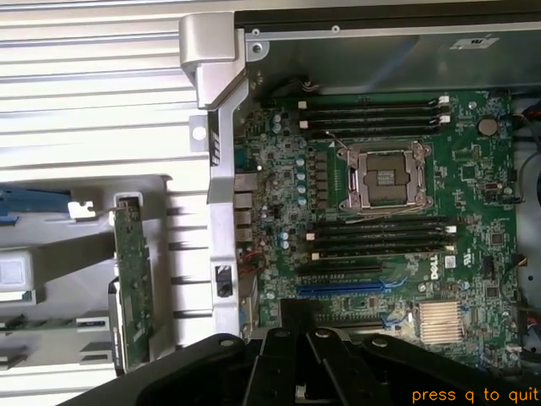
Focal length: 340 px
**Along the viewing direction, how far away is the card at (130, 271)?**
about 316 mm

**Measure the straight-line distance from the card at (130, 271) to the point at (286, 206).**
about 168 mm

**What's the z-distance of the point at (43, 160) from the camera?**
about 377 mm

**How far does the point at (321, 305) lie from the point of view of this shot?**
about 354 mm

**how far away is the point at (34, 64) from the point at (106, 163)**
about 140 mm

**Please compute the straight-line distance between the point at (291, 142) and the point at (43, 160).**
about 282 mm

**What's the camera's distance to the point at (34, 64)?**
about 375 mm

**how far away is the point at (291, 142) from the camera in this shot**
about 356 mm

